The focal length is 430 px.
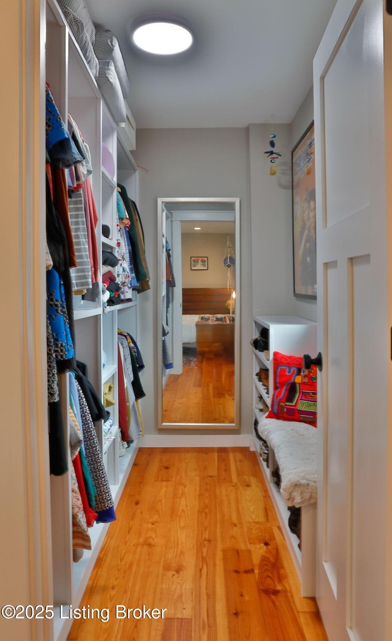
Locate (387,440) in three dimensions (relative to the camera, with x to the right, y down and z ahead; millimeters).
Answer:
(388, 243, 877)

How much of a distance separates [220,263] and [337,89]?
202 cm

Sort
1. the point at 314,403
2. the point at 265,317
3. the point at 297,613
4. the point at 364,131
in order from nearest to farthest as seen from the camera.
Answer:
the point at 364,131
the point at 297,613
the point at 314,403
the point at 265,317

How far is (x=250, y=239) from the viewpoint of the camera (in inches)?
130

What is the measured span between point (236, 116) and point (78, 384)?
2298mm

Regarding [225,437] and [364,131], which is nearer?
[364,131]

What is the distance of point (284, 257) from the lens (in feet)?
10.7

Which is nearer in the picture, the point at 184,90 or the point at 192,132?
the point at 184,90

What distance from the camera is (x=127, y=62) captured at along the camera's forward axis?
7.70 feet

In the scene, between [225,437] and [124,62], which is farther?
[225,437]

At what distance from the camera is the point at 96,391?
204 centimetres

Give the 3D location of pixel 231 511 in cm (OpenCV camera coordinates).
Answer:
(19, 101, 228)

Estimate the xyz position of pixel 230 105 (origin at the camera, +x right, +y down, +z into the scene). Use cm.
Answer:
(23, -144, 290)

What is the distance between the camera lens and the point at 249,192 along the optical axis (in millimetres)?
3281

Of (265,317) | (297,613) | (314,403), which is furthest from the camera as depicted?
(265,317)

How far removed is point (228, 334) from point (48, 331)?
7.12 ft

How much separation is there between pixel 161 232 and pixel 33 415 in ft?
8.18

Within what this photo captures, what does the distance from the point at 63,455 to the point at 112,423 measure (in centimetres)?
103

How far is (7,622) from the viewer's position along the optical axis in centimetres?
88

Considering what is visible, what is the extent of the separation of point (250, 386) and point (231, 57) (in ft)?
7.17

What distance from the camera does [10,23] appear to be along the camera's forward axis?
86cm

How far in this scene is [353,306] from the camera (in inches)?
45.1

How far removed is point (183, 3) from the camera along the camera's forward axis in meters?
1.88
